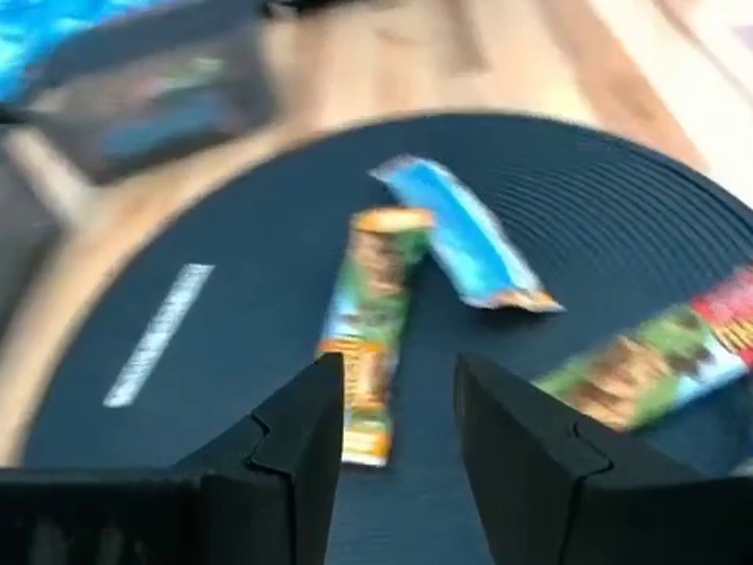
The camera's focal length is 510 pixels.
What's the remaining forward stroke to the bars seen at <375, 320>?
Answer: 0.12 m
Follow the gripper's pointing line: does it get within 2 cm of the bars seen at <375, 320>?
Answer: no
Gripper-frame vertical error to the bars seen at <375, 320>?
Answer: down: 0.04 m
